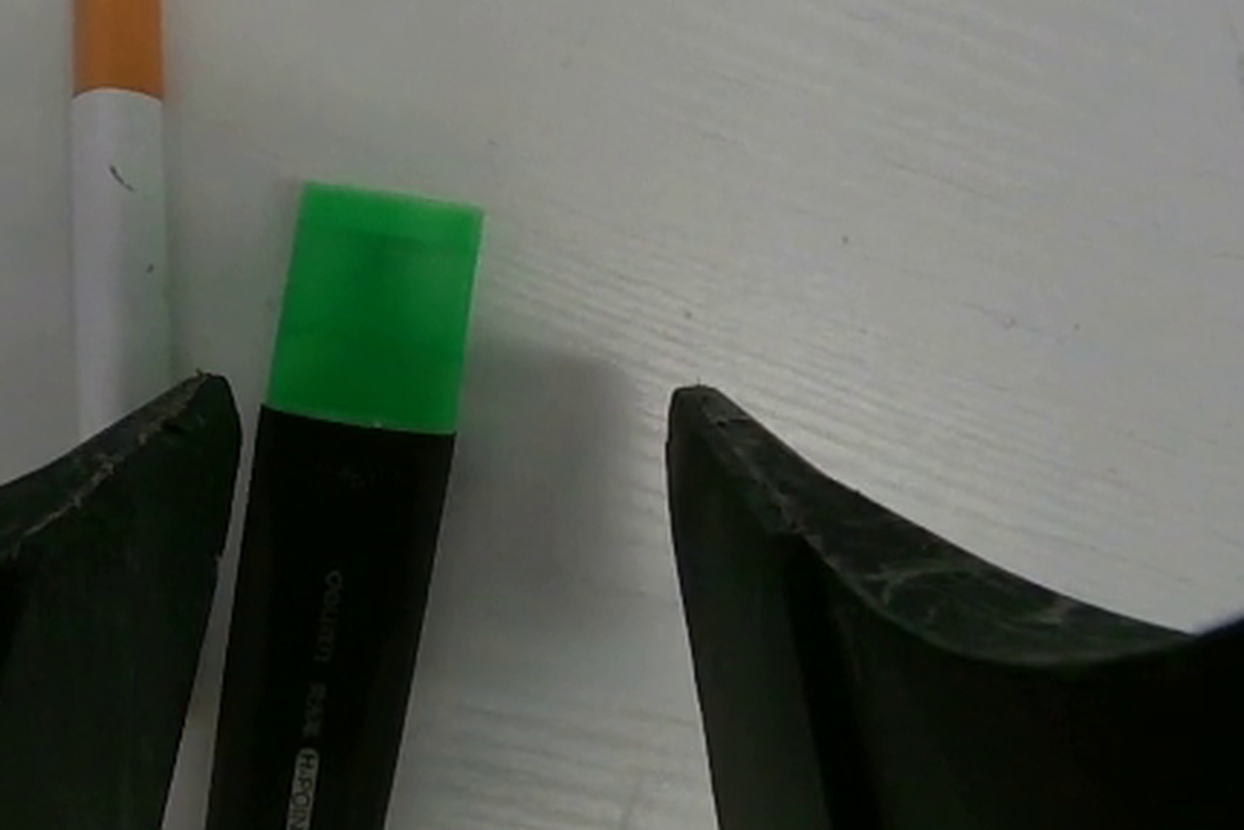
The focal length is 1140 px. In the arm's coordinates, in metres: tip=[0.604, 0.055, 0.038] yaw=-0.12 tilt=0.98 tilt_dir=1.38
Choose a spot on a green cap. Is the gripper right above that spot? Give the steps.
Green cap: at (383, 264)
Where the gripper would land: (443, 409)
Offset right in the image: about -0.008 m
Offset up in the image: about 0.020 m
Image right, in the arm's axes = (cos(yaw), sin(yaw)) = (cos(-0.12), sin(-0.12)) = (0.993, -0.120)
Image up, in the arm's axes = (-sin(yaw), cos(yaw)) = (0.120, 0.993)
Move = offset right * image right + offset up * image up = -0.008 * (0.993, -0.120) + 0.020 * (0.120, 0.993) = (-0.006, 0.021) m
New position = tip + move = (0.604, 0.055) + (-0.006, 0.021) = (0.598, 0.076) m
Distance to move = sqrt((-0.006)^2 + 0.021^2) = 0.022 m
Lined up (within 0.02 m)? 0.022 >= 0.02, so no
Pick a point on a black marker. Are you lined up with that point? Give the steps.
Black marker: at (357, 423)
Where the gripper would land: (443, 409)
Offset right in the image: about -0.012 m
Offset up in the image: about -0.002 m
Image right, in the arm's axes = (cos(yaw), sin(yaw)) = (cos(-0.12), sin(-0.12)) = (0.993, -0.120)
Image up, in the arm's axes = (-sin(yaw), cos(yaw)) = (0.120, 0.993)
Move = offset right * image right + offset up * image up = -0.012 * (0.993, -0.120) + (-0.002) * (0.120, 0.993) = (-0.012, -0.001) m
New position = tip + move = (0.604, 0.055) + (-0.012, -0.001) = (0.592, 0.054) m
Distance to move = sqrt((-0.012)^2 + (-0.001)^2) = 0.012 m
Lined up (within 0.02 m)? 0.012 < 0.02, so yes
